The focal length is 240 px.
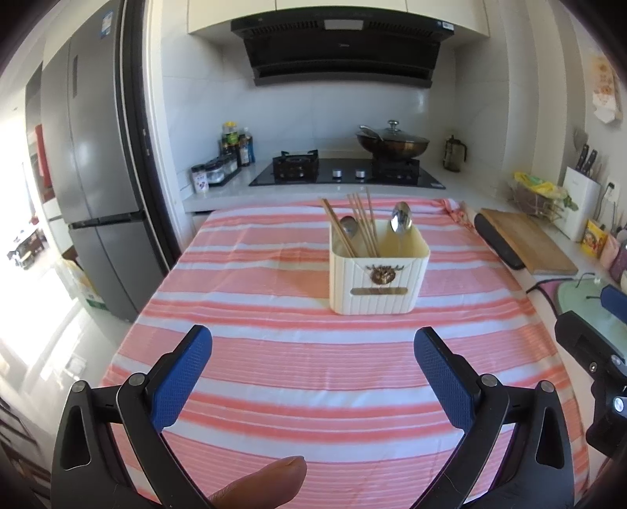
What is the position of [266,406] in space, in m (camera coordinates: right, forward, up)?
(-0.062, 0.288, -0.204)

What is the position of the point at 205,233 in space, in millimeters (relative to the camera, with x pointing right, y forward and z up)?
(-331, 707, 80)

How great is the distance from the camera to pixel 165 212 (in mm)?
776

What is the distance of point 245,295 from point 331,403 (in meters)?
0.273

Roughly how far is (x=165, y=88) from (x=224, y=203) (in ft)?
1.682

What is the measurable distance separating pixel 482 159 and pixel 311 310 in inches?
40.66

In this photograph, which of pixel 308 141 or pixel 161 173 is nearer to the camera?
pixel 161 173

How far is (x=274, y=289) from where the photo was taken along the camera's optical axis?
48.2 centimetres

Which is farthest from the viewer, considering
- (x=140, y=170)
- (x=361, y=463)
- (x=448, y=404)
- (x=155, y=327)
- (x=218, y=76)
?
(x=218, y=76)

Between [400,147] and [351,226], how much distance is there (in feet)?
1.933

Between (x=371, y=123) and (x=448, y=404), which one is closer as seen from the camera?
(x=448, y=404)

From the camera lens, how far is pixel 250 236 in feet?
2.177

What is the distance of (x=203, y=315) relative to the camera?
0.429 metres

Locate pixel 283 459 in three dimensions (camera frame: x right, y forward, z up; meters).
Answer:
(-0.033, 0.212, -0.236)

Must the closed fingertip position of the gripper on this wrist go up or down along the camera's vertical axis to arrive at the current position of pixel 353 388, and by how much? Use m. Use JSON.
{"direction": "down", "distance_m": 0.149}

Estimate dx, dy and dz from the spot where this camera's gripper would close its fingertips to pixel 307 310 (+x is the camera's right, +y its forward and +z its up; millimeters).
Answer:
(-8, 306, -60)

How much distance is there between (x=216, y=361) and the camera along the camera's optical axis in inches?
13.61

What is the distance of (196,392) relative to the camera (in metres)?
0.297

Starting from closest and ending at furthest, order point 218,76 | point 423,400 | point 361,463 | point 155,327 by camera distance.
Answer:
point 361,463 → point 423,400 → point 155,327 → point 218,76

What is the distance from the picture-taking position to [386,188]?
2.624 ft

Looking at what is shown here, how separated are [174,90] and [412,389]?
3.617 ft

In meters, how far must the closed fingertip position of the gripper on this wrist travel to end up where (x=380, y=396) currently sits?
0.244

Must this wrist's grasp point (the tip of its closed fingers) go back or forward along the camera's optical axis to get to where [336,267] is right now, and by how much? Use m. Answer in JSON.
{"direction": "forward", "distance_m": 0.238}

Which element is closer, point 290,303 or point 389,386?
point 389,386

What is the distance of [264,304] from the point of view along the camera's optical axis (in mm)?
452

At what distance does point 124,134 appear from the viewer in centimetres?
60.0

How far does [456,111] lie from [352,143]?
0.647m
